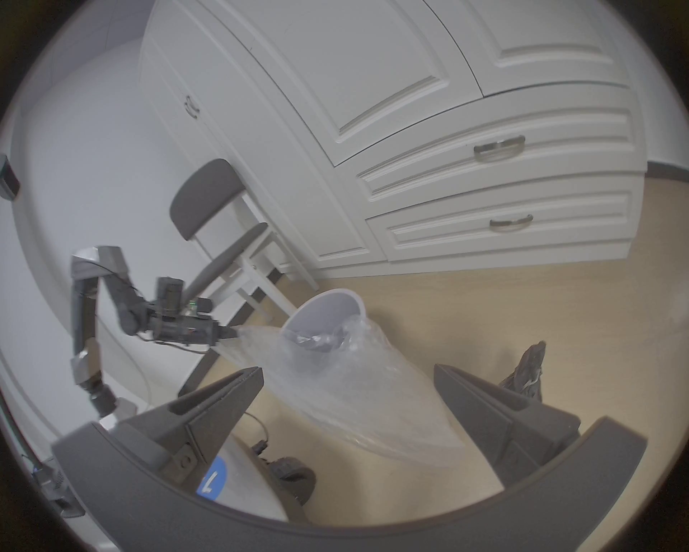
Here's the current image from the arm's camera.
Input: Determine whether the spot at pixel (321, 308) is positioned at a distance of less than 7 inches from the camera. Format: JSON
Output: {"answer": false}
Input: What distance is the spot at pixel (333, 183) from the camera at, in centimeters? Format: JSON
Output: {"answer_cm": 52.1}
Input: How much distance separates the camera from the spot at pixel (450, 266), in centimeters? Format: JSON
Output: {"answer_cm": 55.2}
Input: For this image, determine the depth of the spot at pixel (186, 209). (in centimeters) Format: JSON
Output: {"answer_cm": 63.4}
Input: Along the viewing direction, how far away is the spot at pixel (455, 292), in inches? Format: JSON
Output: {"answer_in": 19.8}
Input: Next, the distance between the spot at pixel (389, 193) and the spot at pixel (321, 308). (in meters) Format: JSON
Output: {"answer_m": 0.344}
